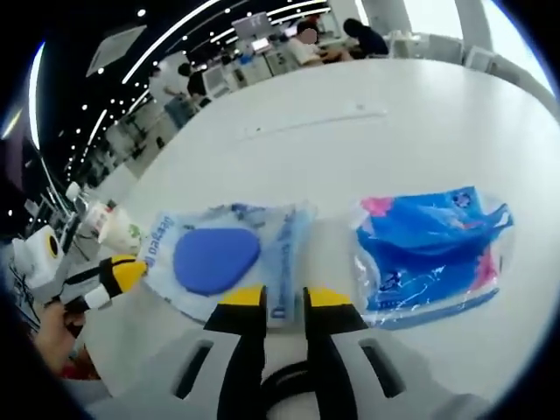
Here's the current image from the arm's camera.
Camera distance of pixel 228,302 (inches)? approx. 3.3 in
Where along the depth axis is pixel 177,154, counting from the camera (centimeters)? approx. 47.2 cm
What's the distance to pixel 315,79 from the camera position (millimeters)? approx. 497 mm
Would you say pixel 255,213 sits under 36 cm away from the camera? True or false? true
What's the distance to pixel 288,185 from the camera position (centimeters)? approx. 21.4 cm
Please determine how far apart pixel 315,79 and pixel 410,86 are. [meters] approx. 0.312 m
